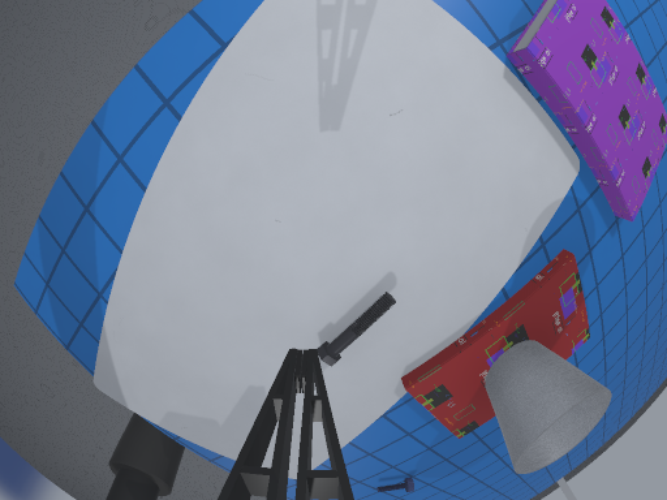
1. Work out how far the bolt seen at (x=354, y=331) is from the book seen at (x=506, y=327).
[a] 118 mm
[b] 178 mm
[a]
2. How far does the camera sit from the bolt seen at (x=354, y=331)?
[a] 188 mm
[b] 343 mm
[a]
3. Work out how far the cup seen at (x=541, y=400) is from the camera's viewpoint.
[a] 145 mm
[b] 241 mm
[a]
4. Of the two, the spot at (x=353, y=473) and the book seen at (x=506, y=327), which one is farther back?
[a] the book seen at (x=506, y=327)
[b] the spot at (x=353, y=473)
[b]
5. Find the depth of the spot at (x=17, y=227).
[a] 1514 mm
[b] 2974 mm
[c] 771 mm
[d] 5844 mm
[c]
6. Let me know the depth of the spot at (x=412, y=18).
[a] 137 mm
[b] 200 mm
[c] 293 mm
[a]
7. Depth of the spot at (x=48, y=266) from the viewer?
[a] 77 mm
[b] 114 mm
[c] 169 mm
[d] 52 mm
[c]
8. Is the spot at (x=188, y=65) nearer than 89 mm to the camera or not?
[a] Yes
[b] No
[b]
